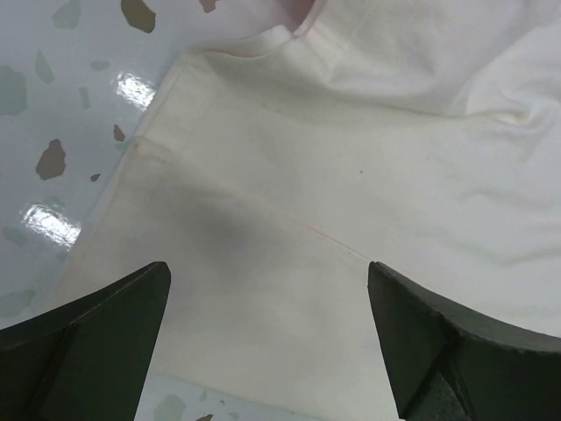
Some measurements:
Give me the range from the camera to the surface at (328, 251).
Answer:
223 mm.
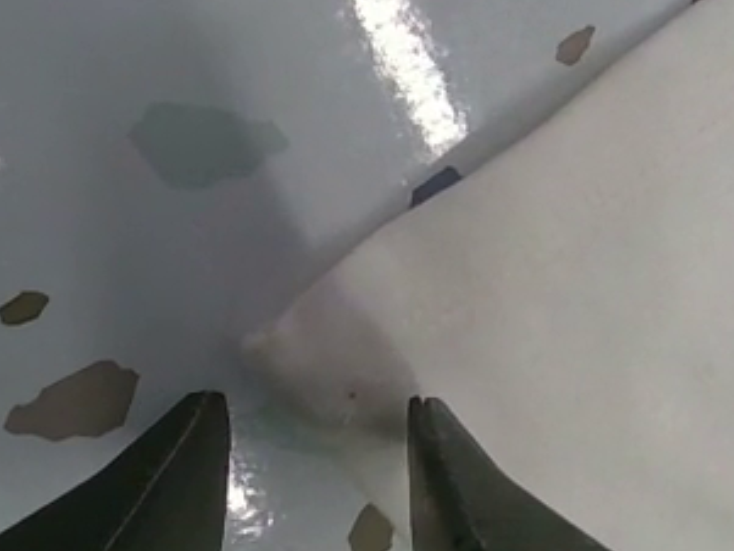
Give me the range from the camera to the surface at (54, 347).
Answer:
142 mm.
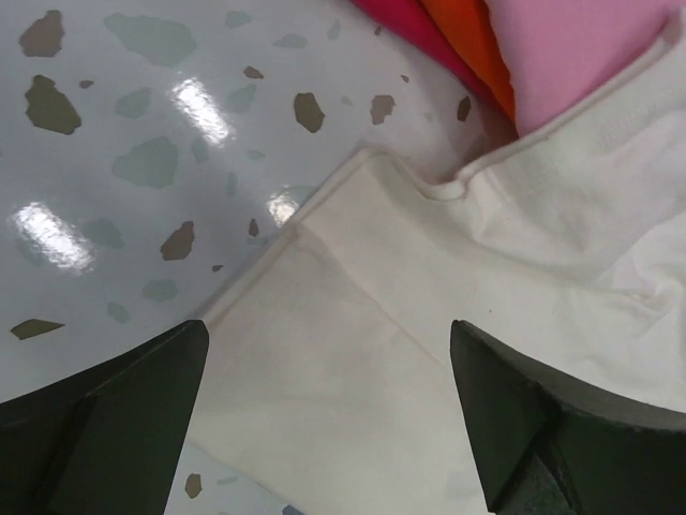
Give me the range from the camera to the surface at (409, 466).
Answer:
258 mm.
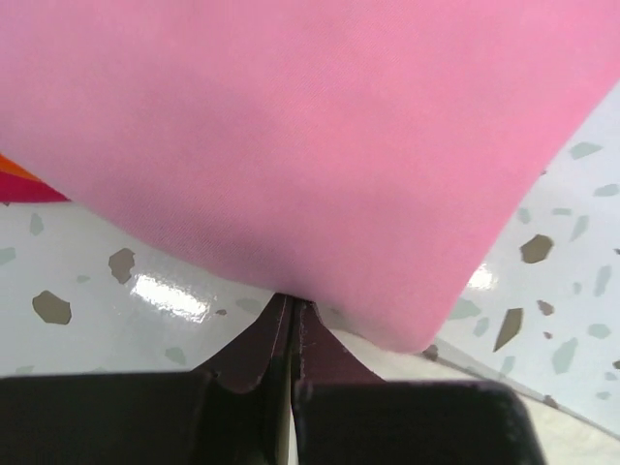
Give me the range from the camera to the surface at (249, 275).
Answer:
129 mm.
